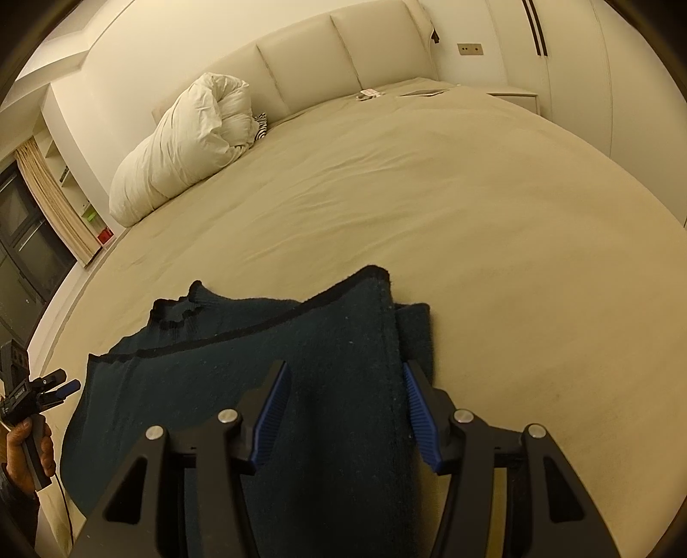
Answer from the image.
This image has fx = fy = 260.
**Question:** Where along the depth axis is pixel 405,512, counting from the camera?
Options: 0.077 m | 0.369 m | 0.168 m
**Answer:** 0.077 m

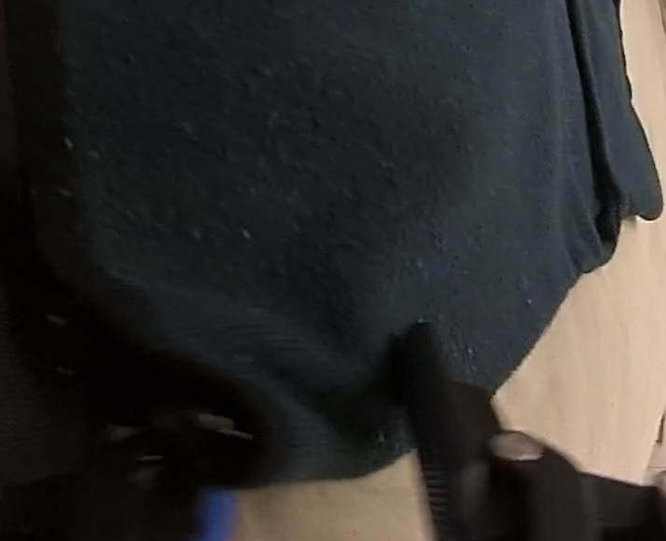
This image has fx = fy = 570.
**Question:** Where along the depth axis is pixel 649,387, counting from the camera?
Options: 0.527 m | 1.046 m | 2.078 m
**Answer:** 0.527 m

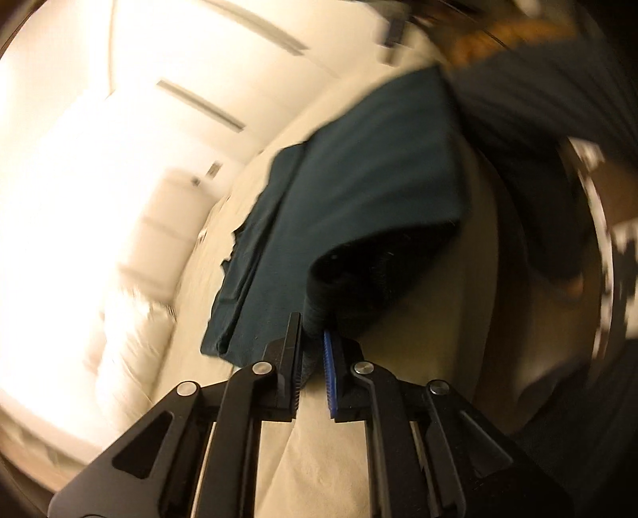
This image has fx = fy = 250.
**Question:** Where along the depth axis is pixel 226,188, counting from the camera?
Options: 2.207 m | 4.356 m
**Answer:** 2.207 m

